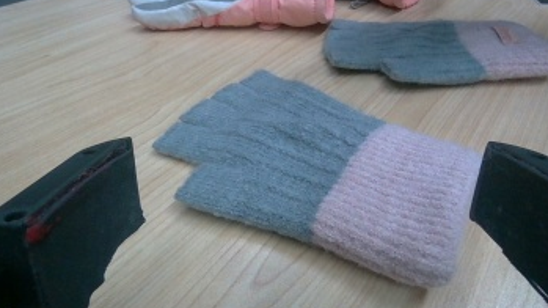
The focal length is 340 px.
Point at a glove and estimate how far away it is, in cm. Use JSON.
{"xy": [325, 175], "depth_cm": 15.6}
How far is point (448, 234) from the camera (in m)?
0.12
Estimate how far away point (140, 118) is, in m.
0.22
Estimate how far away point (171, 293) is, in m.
0.13
